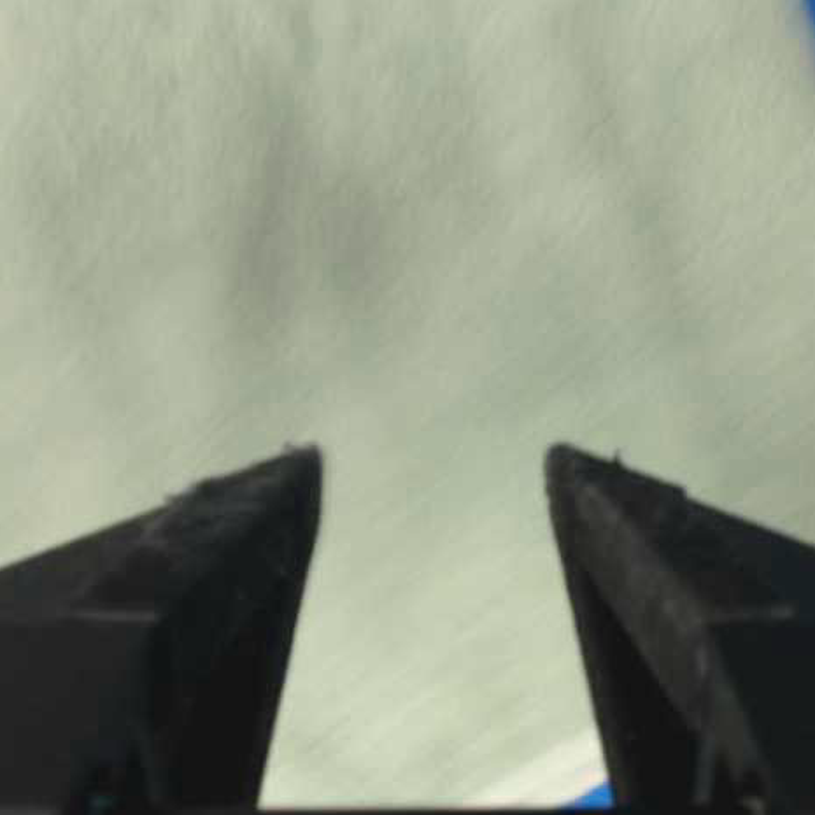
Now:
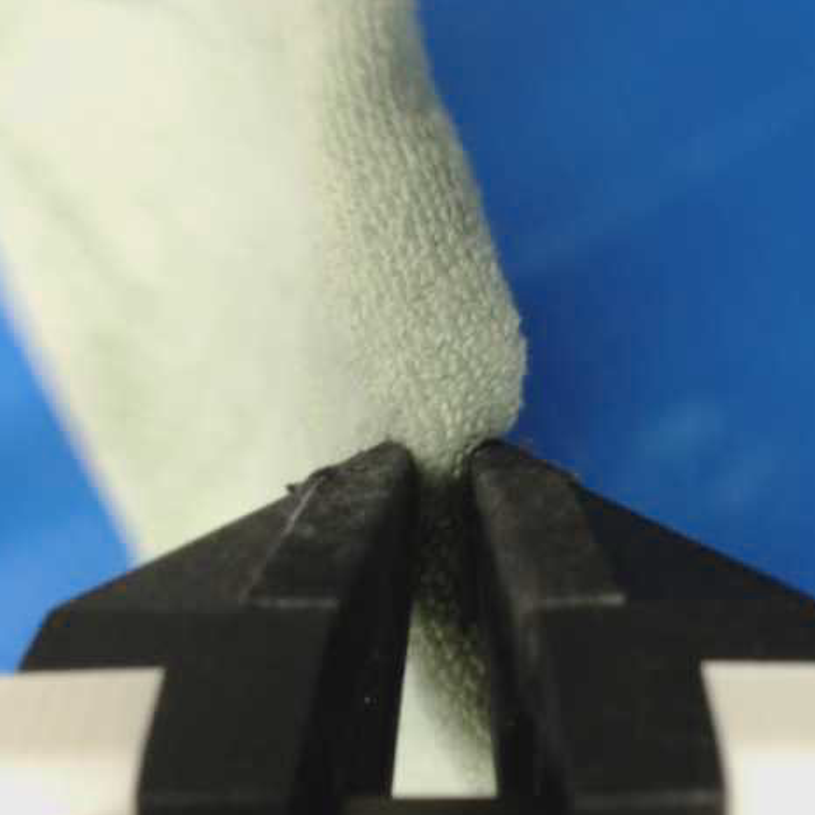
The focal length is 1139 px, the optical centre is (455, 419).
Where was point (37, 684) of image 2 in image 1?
on the gripper
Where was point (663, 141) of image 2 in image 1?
out of view
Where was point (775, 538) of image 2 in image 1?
out of view
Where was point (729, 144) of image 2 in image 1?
out of view
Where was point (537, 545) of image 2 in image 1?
on the gripper
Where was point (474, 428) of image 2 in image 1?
moved
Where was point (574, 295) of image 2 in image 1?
out of view
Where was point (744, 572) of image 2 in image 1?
on the gripper
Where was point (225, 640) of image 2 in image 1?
on the gripper
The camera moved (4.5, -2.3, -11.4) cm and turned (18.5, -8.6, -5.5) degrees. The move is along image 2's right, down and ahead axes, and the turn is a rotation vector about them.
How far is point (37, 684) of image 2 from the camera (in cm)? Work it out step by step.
Same point in image 1: it moves with the camera, so can't triangulate
Estimated depth ≈ 7.9 cm
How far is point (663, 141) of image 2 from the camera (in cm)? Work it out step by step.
Same point in image 1: out of view, so can't triangulate
Estimated depth ≈ 40.4 cm
